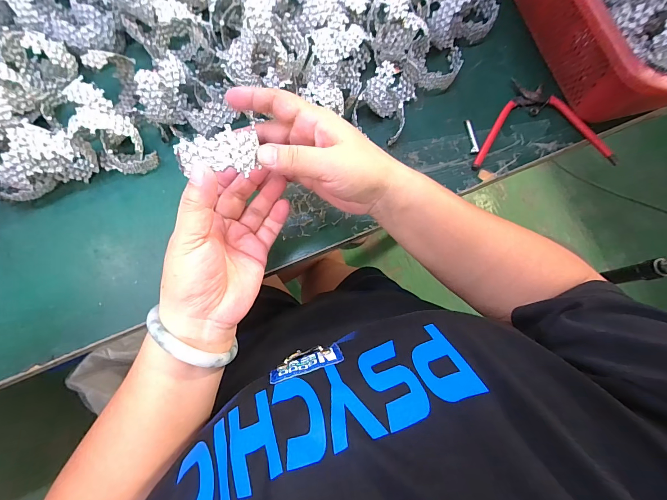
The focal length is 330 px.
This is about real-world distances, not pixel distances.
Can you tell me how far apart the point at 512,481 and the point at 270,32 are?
14.68 inches

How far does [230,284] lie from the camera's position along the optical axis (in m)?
0.237

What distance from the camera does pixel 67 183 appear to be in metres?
0.347

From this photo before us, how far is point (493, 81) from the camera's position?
40.0 centimetres

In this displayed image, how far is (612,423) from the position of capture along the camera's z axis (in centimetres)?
14.9

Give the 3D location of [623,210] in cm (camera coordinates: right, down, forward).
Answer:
(95.8, -13.1, 108.5)

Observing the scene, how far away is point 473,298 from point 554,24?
322mm

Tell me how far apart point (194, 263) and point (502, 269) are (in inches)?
9.42

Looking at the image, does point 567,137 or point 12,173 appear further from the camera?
point 567,137

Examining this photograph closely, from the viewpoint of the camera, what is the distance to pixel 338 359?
0.230m

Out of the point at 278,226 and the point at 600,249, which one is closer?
the point at 278,226

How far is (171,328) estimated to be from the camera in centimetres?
21.8

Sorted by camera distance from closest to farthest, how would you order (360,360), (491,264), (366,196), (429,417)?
(429,417)
(360,360)
(366,196)
(491,264)

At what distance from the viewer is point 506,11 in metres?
0.420

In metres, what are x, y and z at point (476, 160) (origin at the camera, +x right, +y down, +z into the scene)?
(0.160, -0.100, 0.368)

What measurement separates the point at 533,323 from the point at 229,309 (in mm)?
231

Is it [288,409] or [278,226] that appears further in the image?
[278,226]

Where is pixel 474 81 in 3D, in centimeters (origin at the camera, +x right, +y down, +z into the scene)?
(17.2, -20.5, 40.1)

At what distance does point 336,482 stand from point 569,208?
1.283m

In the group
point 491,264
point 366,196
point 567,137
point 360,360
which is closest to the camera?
point 360,360

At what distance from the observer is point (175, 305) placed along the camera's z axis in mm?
215

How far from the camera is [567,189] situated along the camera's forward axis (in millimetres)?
1139

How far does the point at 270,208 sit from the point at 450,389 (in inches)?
7.39
